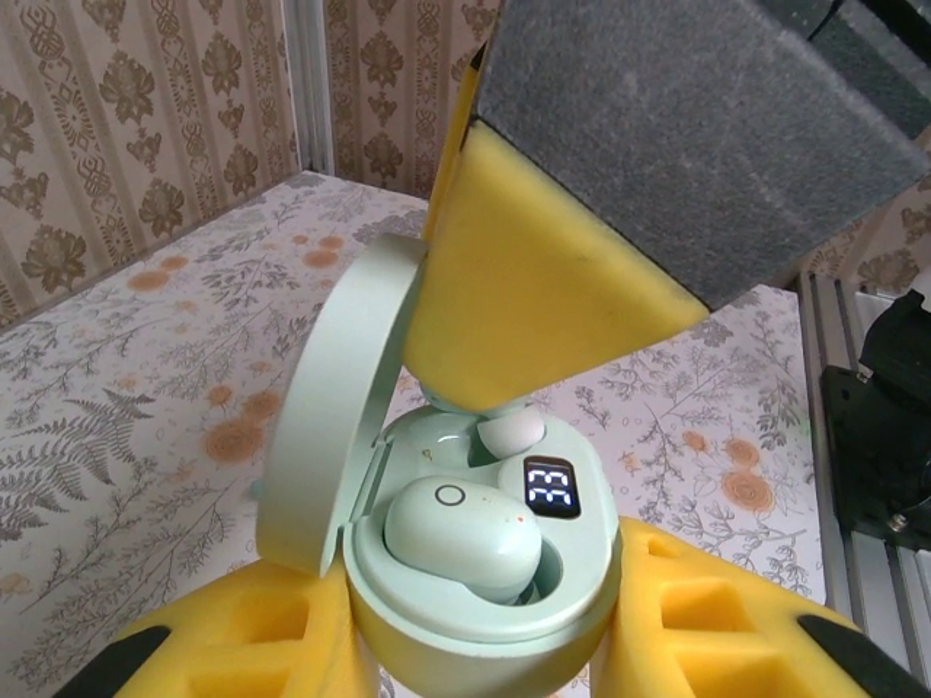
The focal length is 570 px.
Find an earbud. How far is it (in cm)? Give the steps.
Location: (457, 530)
Opposite edges: (392, 501), (537, 564)
Apparent size = √((537 − 392)² + (564 − 501)²) = 158 px
Actual size ≈ 2.1 cm
Distance from the camera = focal length × actual size ÷ apparent size = 570 × 2.1 ÷ 158 = 7.6 cm
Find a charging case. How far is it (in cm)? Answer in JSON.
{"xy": [338, 468], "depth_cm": 6.5}
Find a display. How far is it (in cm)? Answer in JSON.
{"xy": [550, 493], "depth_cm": 8.7}
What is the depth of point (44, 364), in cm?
48.9
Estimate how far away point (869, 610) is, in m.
0.367
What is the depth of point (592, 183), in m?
0.062
